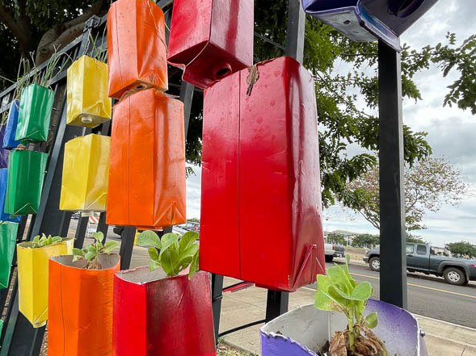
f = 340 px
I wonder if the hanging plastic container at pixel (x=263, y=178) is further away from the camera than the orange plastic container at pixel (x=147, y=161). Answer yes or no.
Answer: No
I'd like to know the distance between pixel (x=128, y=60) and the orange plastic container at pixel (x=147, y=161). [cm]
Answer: Approximately 18 centimetres.
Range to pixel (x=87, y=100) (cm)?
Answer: It's 67 centimetres away.
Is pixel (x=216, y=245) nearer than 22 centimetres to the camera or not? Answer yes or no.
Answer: No
